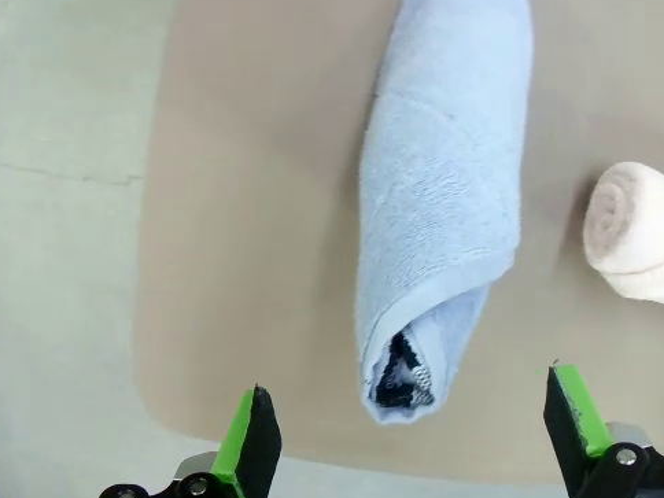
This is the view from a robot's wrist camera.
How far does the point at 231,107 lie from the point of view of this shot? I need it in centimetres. 30.5 cm.
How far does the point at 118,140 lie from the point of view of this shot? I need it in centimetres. 119.7 cm.
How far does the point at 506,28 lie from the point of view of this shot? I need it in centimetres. 21.8 cm.
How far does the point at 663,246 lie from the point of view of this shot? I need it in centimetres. 23.6 cm.
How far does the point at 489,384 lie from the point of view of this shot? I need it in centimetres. 34.0 cm.
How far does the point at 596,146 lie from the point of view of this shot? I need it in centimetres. 29.6 cm.
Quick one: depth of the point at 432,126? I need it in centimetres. 17.8 cm.
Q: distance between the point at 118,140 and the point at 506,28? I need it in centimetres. 118.5 cm.
